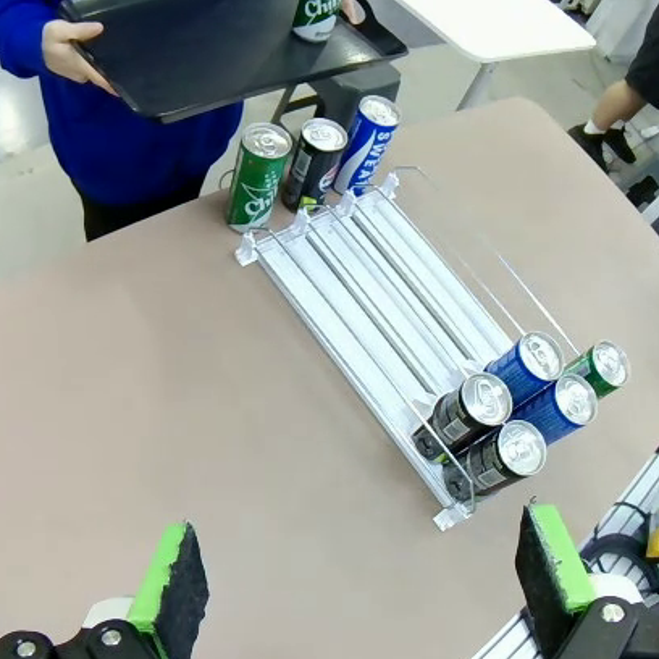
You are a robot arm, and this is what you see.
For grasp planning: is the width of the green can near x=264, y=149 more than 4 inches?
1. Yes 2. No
2. No
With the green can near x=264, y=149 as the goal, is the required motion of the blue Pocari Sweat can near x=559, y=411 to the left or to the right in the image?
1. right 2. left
2. left
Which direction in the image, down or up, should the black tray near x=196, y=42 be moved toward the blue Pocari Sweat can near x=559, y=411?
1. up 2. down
2. down
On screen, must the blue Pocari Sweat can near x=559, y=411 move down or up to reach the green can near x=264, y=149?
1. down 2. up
2. up
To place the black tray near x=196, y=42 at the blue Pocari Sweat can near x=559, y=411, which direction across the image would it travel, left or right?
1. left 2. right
2. right
